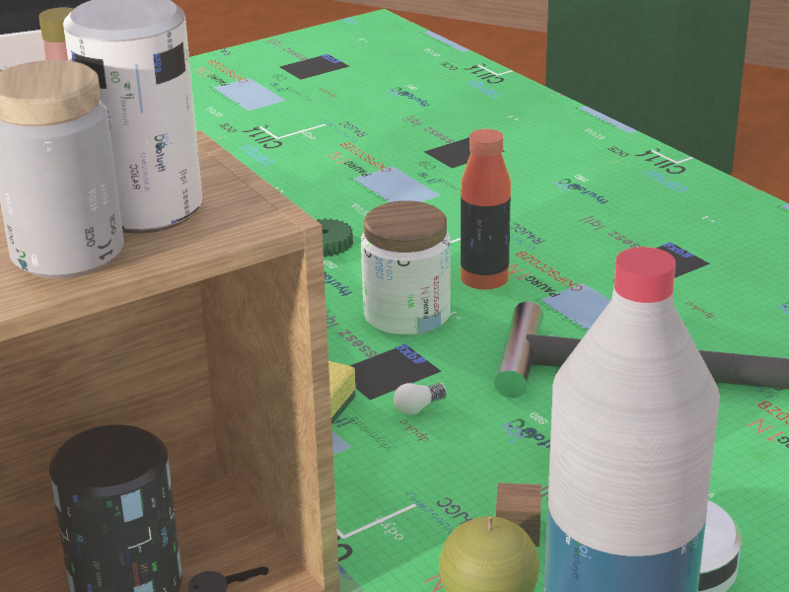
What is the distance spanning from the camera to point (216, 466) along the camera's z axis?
1094 mm

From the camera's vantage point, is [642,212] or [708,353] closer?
[708,353]

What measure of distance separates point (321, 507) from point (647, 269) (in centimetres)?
30.8

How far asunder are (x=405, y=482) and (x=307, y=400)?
0.689 ft

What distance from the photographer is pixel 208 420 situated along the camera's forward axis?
3.516 ft

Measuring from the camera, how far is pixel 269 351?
93.9cm

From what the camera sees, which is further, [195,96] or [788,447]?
[195,96]

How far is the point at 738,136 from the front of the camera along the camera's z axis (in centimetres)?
342.6

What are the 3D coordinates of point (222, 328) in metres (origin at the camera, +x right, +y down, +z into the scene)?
(-0.117, 0.022, 1.002)

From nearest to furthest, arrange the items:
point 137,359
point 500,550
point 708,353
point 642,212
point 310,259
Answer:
point 310,259 < point 500,550 < point 137,359 < point 708,353 < point 642,212

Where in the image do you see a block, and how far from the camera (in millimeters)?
[521,506], 1019 millimeters

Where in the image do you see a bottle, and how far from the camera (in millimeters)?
[485,213], 1299 millimeters

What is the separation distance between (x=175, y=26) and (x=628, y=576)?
0.39 meters

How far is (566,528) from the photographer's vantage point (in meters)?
0.80

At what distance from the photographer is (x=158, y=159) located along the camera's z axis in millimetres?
818

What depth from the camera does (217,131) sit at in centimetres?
165.3

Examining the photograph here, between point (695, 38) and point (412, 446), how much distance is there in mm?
2065

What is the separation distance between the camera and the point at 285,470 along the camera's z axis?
97.6 cm

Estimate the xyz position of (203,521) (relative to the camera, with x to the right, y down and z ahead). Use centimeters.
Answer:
(-13.5, 16.0, 104.2)
